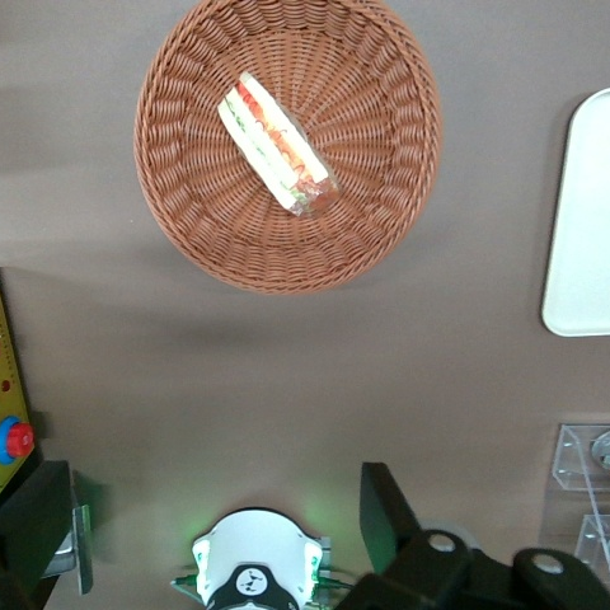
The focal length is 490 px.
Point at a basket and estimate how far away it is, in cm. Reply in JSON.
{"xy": [188, 215], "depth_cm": 52.6}
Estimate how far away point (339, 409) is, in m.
0.637
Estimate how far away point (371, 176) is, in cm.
51.7
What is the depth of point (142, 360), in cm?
62.7
